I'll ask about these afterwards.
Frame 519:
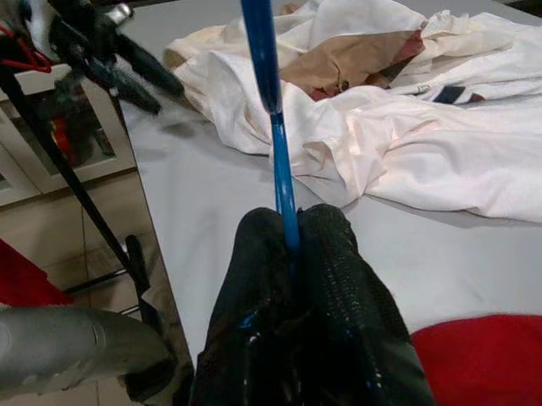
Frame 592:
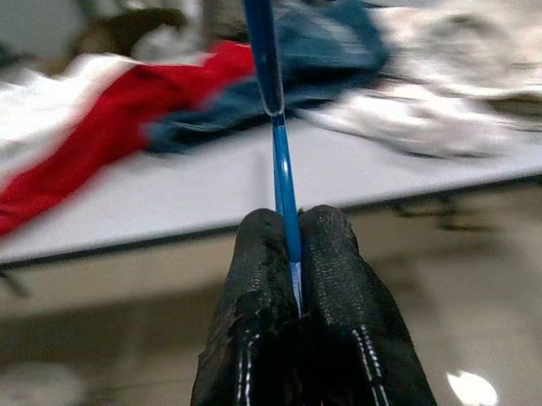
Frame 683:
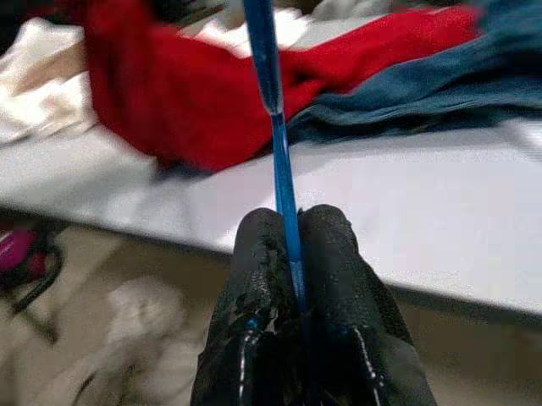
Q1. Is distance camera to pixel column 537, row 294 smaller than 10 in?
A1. Yes

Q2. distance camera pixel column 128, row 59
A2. 9.2 in from the camera.

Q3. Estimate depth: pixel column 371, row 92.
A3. About 12.1 in from the camera.

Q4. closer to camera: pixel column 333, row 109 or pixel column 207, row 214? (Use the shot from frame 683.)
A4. The nearer one is pixel column 207, row 214.

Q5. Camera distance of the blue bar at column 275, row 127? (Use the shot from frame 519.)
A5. Around 3.5 in.

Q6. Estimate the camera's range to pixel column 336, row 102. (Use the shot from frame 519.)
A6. Roughly 13.6 in.

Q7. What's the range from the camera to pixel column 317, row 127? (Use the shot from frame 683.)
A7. It's about 12.2 in away.

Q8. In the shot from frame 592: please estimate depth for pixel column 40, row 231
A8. Maybe 12.6 in.

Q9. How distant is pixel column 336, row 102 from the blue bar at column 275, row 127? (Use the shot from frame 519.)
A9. 10.9 in

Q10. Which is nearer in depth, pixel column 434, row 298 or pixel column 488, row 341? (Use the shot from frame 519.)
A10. Pixel column 488, row 341, by the look of it.

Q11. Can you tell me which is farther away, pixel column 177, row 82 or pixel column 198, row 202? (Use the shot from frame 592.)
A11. Pixel column 177, row 82, by depth.

